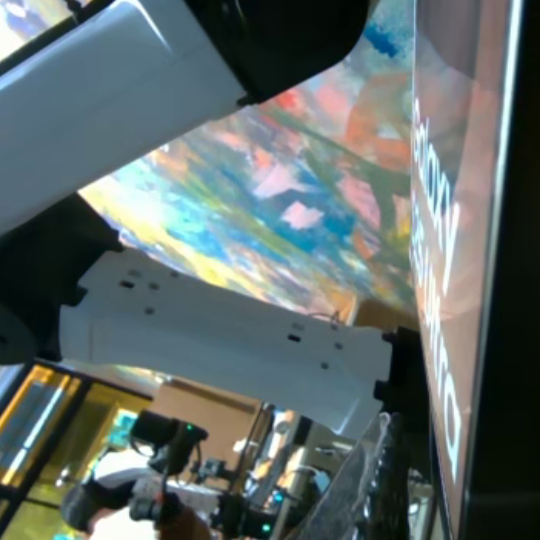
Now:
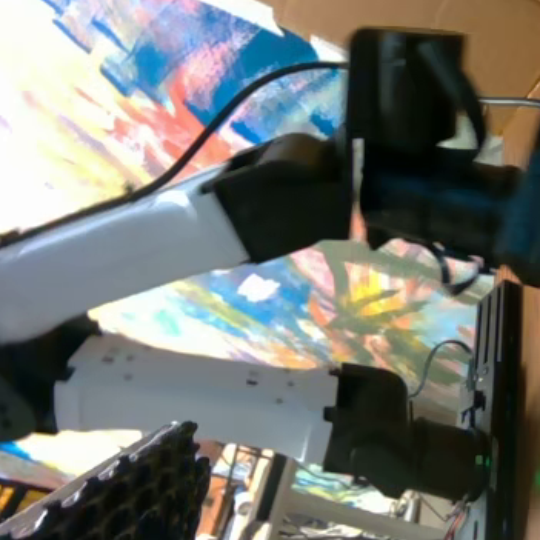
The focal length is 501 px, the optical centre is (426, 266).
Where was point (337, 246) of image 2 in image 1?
[385, 178]
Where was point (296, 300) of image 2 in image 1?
[339, 231]
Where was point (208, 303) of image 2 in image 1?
[251, 228]
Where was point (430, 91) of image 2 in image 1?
moved
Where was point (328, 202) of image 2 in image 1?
moved
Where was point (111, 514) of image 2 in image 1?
on the gripper
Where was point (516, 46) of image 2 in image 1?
out of view
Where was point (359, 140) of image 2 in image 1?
moved
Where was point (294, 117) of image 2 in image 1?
hidden
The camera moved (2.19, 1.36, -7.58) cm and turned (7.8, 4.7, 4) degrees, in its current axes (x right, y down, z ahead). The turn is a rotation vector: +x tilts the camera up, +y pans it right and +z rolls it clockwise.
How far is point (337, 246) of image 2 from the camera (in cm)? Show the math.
Match in image 1: (385, 178)
Lens distortion: small
Without the rotation = (385, 178) rotated by (-7.8, -4.7, -4) degrees = (340, 251)
Disparity in y = 251 - 246 = 5 px, too small to triangulate
Depth by eye ≈ 120.8 cm
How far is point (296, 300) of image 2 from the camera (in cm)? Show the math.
Match in image 1: (339, 231)
Lens distortion: small
Without the rotation = (339, 231) rotated by (-7.8, -4.7, -4) degrees = (296, 307)
Disparity in y = 307 - 300 = 7 px, too small to triangulate
Depth by eye ≈ 140.3 cm
